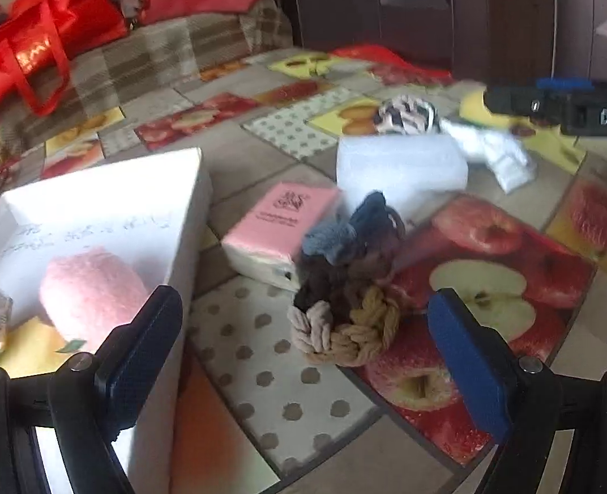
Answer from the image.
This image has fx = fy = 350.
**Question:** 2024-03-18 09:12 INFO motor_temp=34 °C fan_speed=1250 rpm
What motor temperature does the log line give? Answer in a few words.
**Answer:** 34 °C

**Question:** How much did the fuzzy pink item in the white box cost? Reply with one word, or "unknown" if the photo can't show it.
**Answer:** Unknown

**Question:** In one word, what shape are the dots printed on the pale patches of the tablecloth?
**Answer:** Round

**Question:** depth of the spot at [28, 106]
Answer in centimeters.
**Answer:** Approximately 51.6 centimeters.

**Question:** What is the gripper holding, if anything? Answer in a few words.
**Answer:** Nothing, its jaws are open

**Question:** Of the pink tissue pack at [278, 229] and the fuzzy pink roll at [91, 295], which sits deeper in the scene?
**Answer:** The more distant is the pink tissue pack.

